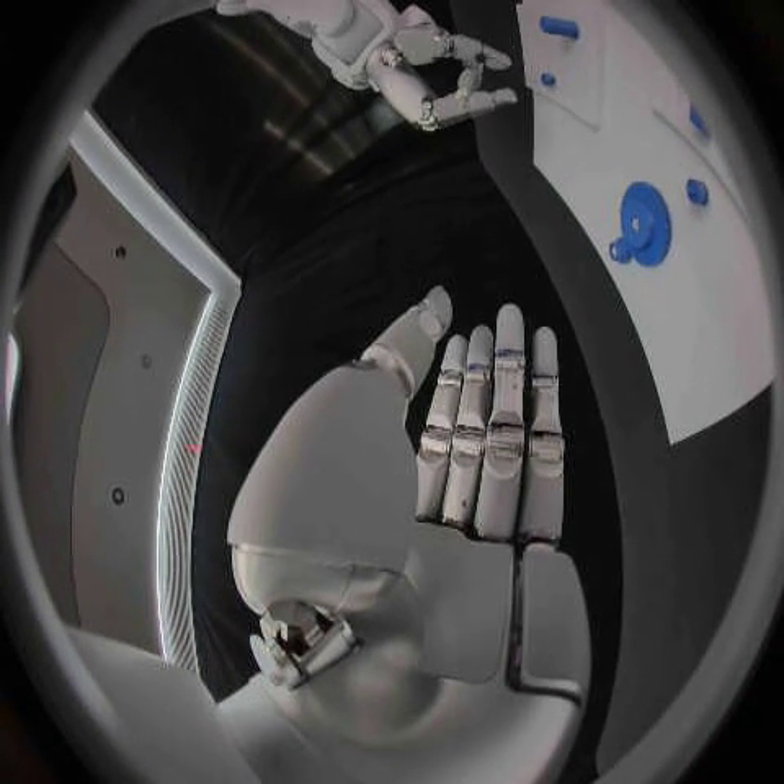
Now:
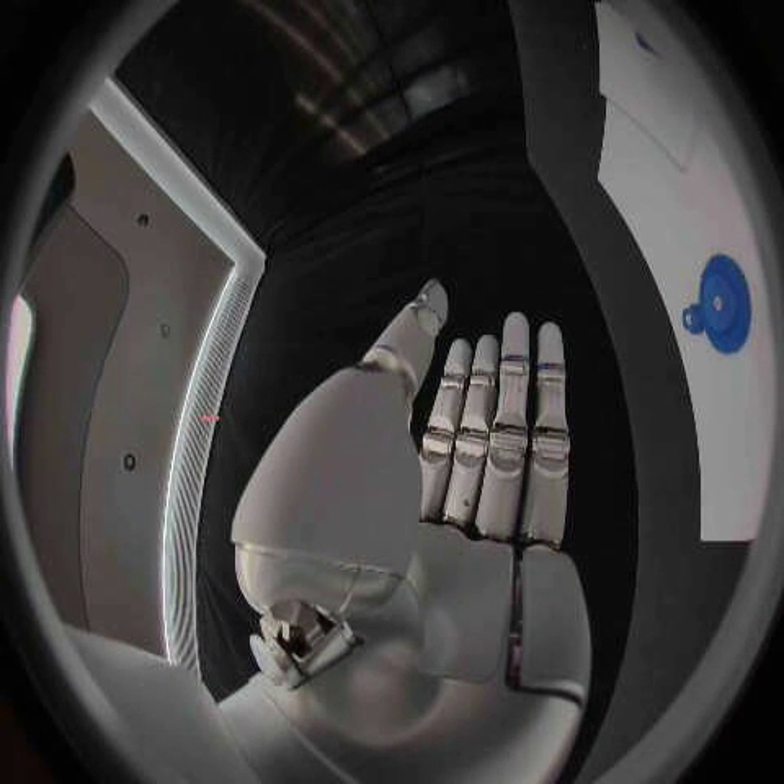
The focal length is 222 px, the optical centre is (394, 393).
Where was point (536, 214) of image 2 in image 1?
[496, 213]
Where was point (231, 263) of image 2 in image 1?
[207, 291]
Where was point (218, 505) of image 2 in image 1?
[208, 533]
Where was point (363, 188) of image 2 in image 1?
[332, 207]
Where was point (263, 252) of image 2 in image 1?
[238, 278]
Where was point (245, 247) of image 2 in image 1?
[220, 274]
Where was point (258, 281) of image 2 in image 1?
[235, 307]
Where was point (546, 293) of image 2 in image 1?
[508, 283]
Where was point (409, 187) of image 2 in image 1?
[376, 202]
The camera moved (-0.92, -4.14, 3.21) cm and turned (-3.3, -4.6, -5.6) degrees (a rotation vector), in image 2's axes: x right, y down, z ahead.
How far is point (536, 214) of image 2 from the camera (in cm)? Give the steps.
Match in image 1: (496, 213)
Lens distortion: too large to triangulate
Depth ≈ 65.3 cm
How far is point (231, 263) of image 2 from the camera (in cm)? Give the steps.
Match in image 1: (207, 291)
Lens distortion: too large to triangulate
Depth ≈ 134.5 cm
